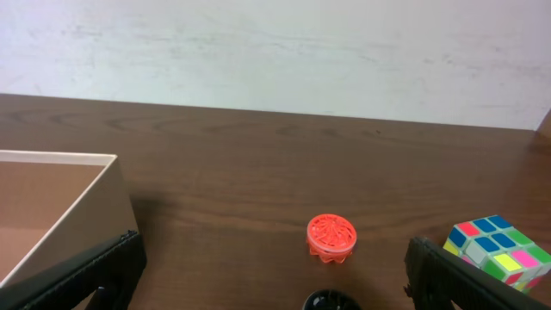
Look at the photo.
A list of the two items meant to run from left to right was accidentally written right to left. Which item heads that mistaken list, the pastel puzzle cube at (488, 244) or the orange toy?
The pastel puzzle cube.
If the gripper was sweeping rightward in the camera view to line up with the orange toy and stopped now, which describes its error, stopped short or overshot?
Stopped short.
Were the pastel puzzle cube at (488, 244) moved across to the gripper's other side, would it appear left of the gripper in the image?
Yes.
